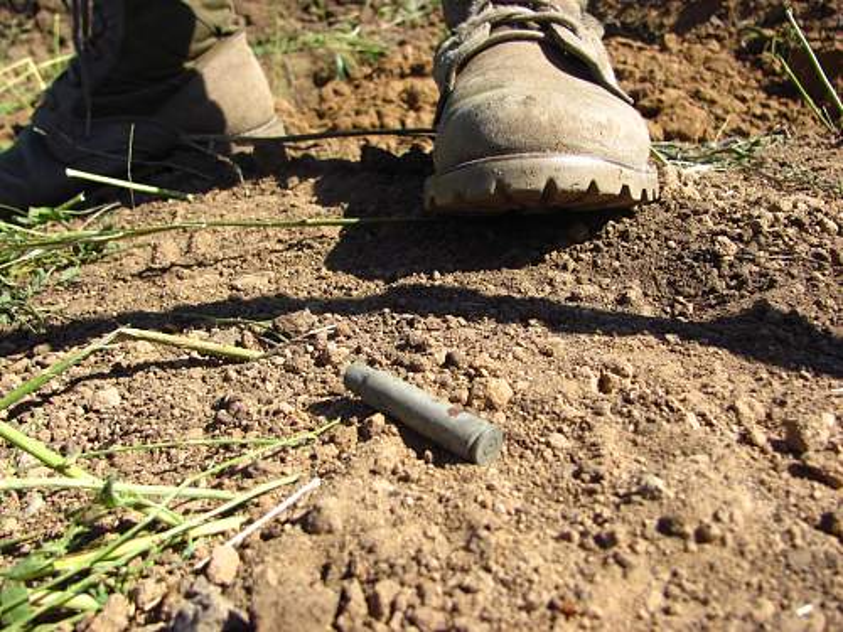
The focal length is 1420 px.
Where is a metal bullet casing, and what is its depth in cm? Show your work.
Pixel: (427, 413)
Edge pixels: (346, 371), (499, 452)
Size in the image = sqrt((499 - 346)^2 + (452 - 371)^2) = 173 px
True size ≈ 5.5 cm
Depth = focal length * true size / size in the image = 1420 * 5.5 / 173 = 45.1 cm
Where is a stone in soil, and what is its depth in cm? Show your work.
Pixel: (808, 432)
Edge pixels: (784, 442), (833, 423)
Size in the image = sqrt((833 - 784)^2 + (442 - 423)^2) = 53 px
True size ≈ 1.6 cm
Depth = focal length * true size / size in the image = 1420 * 1.6 / 53 = 42.9 cm
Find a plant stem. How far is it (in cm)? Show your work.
Pixel: (181, 445)
Edge pixels: (76, 455), (287, 440)
Size in the image = sqrt((287 - 76)^2 + (455 - 440)^2) = 212 px
True size ≈ 6.9 cm
Depth = focal length * true size / size in the image = 1420 * 6.9 / 212 = 46.2 cm
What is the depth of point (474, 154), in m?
0.530
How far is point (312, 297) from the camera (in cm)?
55.2
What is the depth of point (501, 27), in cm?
60.1
